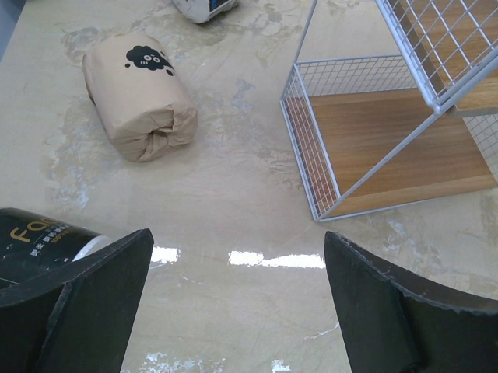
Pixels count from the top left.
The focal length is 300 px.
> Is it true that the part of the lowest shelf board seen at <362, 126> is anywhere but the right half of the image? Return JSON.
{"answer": "no"}
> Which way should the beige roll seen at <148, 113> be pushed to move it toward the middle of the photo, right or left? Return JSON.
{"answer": "right"}
